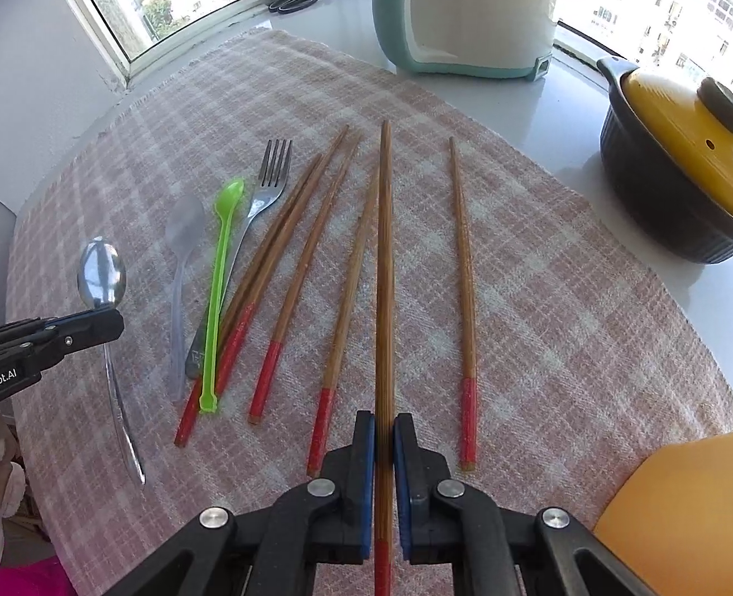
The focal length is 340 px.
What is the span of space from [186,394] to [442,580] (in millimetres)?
184

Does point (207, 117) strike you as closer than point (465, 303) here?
No

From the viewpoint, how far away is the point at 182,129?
298 millimetres

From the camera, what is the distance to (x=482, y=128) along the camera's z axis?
23.8 cm

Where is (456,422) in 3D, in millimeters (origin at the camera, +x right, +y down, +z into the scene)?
(46, 62, 162)

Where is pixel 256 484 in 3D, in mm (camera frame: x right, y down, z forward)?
(-62, 101, 162)

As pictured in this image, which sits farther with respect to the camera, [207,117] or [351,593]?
[207,117]

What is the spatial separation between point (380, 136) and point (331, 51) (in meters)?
0.190

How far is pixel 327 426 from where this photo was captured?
0.550 feet

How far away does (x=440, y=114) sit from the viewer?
0.815 feet

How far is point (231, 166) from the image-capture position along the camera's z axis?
0.256 meters

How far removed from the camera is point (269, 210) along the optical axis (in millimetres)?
230

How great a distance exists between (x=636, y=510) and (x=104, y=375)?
1.142ft

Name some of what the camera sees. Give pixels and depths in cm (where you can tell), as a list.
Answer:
- yellow container (720,529)
- metal spoon (102,275): 16.3 cm
- yellow lid (692,166)
- green spoon (218,289): 20.2 cm
- fork (270,177): 24.1 cm

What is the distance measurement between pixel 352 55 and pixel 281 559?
16.16 inches

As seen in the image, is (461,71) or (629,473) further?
(461,71)

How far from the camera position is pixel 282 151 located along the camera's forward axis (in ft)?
0.782

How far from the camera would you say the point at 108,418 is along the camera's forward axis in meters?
0.188
